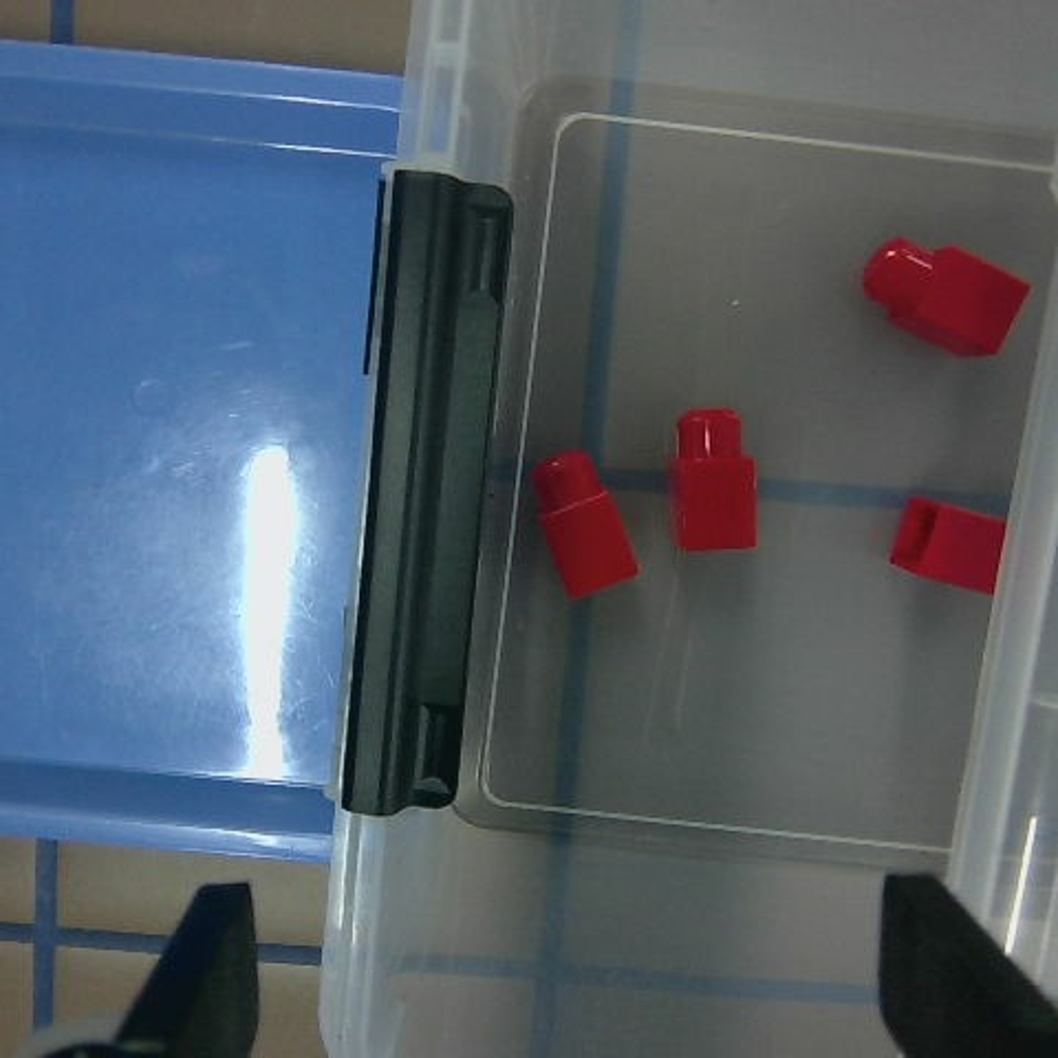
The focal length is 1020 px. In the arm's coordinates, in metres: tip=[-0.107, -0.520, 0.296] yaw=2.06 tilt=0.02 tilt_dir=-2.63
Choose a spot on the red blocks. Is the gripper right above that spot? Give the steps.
Red blocks: pixel (583, 525)
Spot straight below the gripper: (515, 598)
Offset right in the image ≈ 0.027 m
Offset up in the image ≈ 0.036 m
Image right, in the arm's axes = (cos(yaw), sin(yaw)) = (cos(2.06), sin(2.06)) = (-0.470, 0.883)
Image up, in the arm's axes = (-sin(yaw), cos(yaw)) = (-0.883, -0.470)
Move = offset right · image right + offset up · image up = 0.027 · (-0.470, 0.883) + 0.036 · (-0.883, -0.470) = (-0.044, 0.007) m
Target = tip + move = (-0.107, -0.520) + (-0.044, 0.007) = (-0.151, -0.513) m
Distance to move = √((-0.044)² + 0.007²) = 0.045 m
Lined up (within 0.02 m)? 0.045 ≥ 0.02, so no
